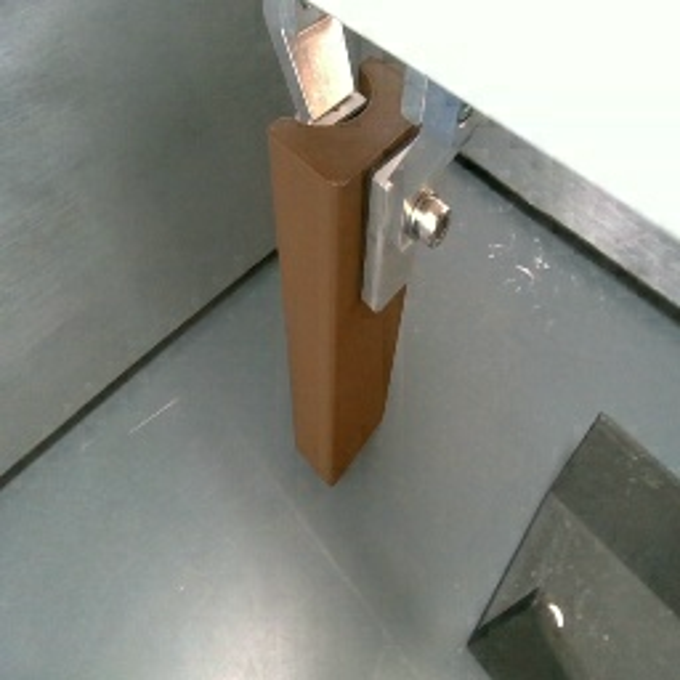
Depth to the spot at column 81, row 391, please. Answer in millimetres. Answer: Approx. 236 millimetres
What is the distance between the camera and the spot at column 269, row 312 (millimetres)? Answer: Approx. 281 millimetres
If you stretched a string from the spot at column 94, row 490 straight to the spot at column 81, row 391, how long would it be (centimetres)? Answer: Approx. 4.3 centimetres
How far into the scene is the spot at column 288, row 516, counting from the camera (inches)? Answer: Approx. 8.7 inches
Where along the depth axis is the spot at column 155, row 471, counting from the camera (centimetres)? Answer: Approx. 22.9 centimetres
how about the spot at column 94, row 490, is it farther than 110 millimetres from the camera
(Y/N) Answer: Y
